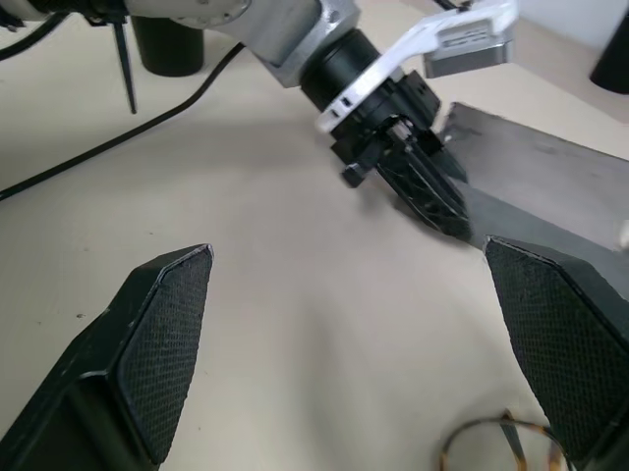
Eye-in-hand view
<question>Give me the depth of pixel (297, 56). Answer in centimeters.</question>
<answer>Maybe 22.6 cm.</answer>
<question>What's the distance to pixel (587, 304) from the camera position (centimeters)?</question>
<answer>Looks like 6.5 cm.</answer>
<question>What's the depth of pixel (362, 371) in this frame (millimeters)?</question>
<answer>It's 189 mm away.</answer>
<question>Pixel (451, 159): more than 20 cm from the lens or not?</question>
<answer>yes</answer>
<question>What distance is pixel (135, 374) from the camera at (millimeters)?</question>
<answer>Around 62 mm.</answer>
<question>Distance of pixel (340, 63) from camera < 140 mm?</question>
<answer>no</answer>
